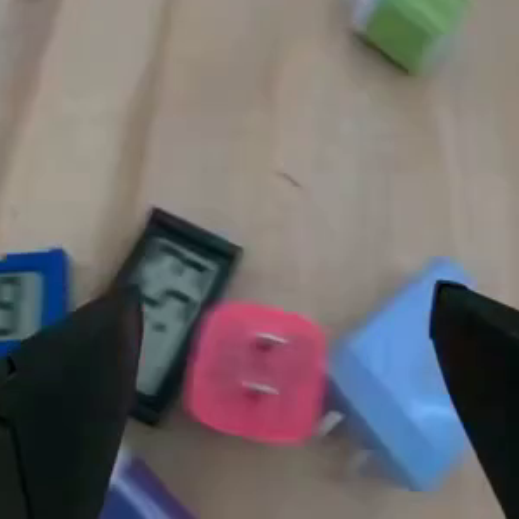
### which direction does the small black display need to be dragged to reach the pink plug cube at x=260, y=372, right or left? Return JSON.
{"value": "right"}

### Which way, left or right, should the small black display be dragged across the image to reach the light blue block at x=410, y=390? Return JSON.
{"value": "right"}

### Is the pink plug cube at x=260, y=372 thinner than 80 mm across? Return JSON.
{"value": true}

